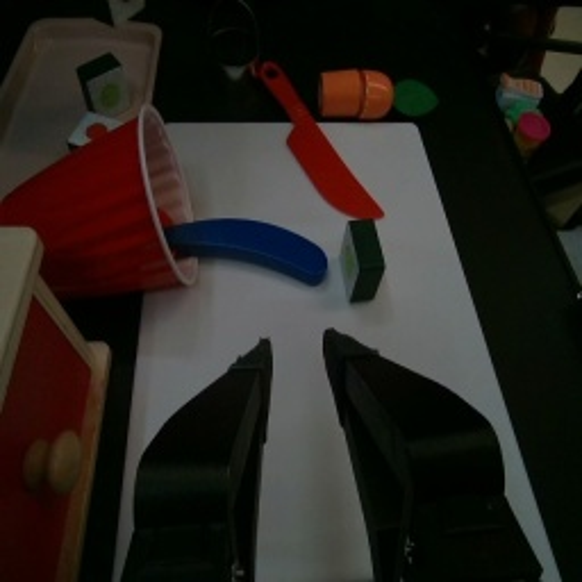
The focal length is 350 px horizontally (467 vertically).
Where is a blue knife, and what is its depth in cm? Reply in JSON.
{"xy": [246, 244], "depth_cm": 25.2}
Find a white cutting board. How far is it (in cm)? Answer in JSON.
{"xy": [458, 367], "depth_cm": 24.3}
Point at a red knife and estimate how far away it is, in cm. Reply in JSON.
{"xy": [323, 167], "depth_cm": 31.4}
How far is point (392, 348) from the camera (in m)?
0.246
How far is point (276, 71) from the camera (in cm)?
36.4
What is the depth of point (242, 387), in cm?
10.1
